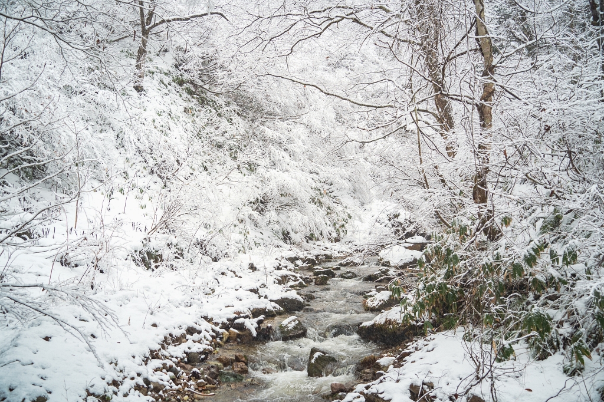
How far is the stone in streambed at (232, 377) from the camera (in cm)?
473.4
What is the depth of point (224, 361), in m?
5.062
